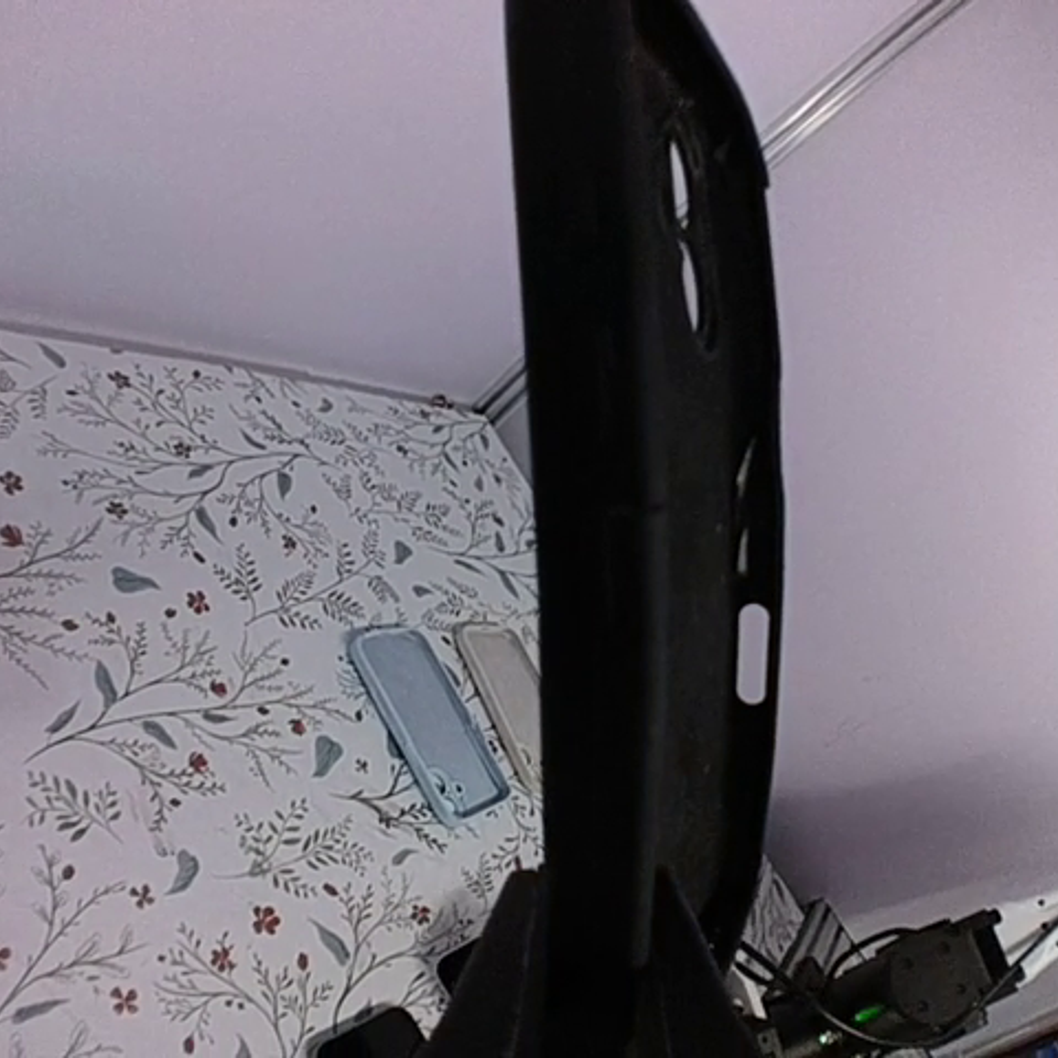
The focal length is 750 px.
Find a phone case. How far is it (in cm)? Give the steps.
Location: (422, 706)
Opposite edges: (379, 630), (478, 812)
Size in pixels = √((478 - 379)² + (812 - 630)²) = 207 px
Physical size ≈ 15.0 cm
Depth = focal length · physical size / size in pixels = 750 · 15.0 / 207 = 54.3 cm
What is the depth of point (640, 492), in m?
0.061
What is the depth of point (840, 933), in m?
0.741
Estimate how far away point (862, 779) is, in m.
0.745
